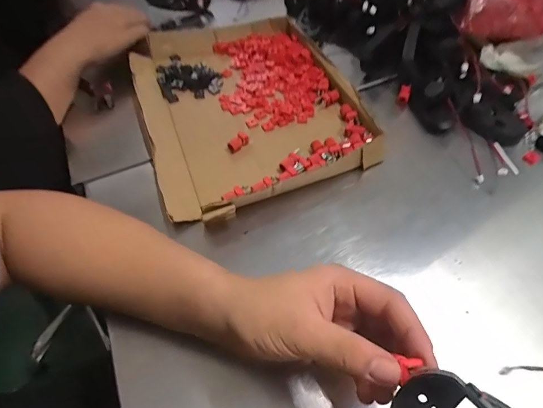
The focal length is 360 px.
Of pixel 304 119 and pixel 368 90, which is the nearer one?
pixel 304 119

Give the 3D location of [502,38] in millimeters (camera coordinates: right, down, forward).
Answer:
(326, -232, 495)

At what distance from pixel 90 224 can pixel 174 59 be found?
13.36 inches

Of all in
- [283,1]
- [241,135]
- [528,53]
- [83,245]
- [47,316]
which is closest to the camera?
[83,245]

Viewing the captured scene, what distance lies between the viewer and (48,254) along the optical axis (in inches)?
12.52

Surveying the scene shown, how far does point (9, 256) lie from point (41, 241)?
3.6 centimetres

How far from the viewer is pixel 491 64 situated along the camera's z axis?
497 mm

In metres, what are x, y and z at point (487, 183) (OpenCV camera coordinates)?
(0.242, -0.023, 0.393)

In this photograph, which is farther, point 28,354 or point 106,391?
point 28,354

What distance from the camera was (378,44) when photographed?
0.511m

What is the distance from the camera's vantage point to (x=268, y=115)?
481mm

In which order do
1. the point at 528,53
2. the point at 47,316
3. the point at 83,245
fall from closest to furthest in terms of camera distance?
the point at 83,245 < the point at 528,53 < the point at 47,316

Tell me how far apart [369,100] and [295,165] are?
20.9cm

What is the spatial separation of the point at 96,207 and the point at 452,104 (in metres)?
0.409

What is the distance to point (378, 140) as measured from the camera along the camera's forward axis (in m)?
0.398

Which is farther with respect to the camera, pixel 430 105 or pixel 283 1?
pixel 283 1

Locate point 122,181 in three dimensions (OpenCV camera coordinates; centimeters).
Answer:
(-18.2, -2.8, 46.0)

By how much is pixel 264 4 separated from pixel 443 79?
40.8 cm

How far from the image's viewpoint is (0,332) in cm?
114.2

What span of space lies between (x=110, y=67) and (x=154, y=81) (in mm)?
62

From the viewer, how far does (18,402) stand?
0.494 metres

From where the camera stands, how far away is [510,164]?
0.407m

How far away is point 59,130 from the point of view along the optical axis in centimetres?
50.5
